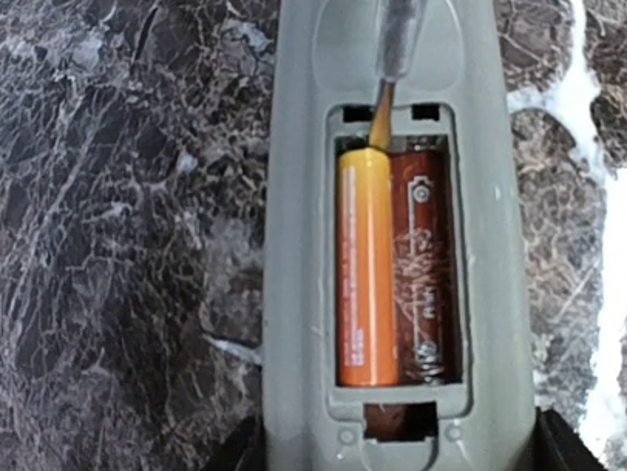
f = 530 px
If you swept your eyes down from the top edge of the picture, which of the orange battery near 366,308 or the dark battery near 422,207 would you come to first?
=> the dark battery
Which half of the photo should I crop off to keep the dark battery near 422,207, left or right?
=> left
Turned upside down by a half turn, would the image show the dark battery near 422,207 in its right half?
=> no
